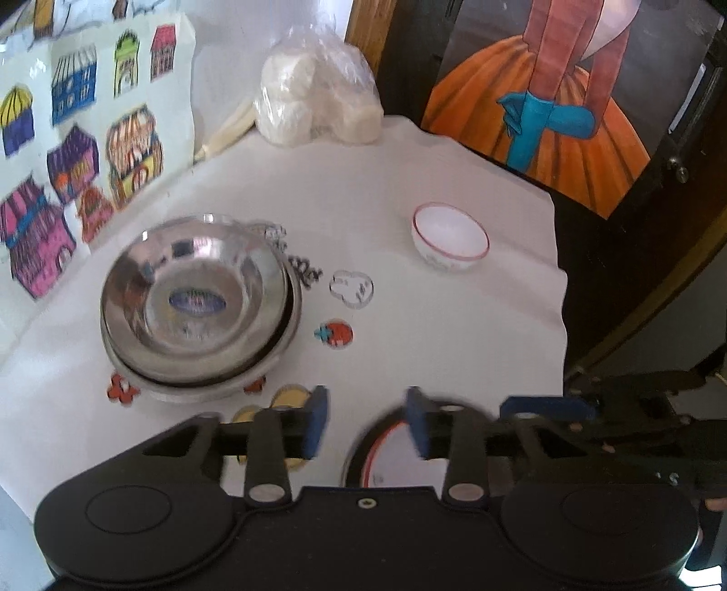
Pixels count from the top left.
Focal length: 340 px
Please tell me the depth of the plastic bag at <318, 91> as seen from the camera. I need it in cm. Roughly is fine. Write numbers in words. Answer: forty centimetres
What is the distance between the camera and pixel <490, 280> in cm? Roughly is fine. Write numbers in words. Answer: thirty-seven centimetres
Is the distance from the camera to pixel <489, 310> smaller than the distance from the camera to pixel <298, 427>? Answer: nope
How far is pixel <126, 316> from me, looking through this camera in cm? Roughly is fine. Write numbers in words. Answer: twenty-two centimetres
